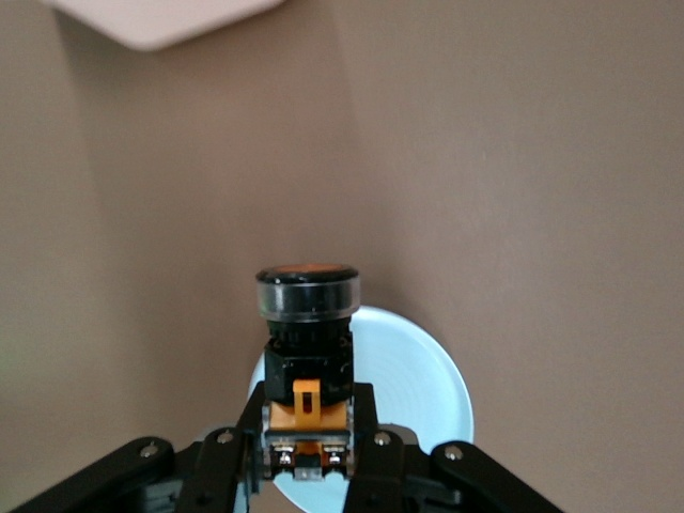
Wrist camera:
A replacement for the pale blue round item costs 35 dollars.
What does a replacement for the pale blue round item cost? 35 dollars.
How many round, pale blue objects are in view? Just one.
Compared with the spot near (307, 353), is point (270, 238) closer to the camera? No.
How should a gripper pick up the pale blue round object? Grip it gently by its rim and keep it level while lifting.
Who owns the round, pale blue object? The photo can't tell us who owns it.
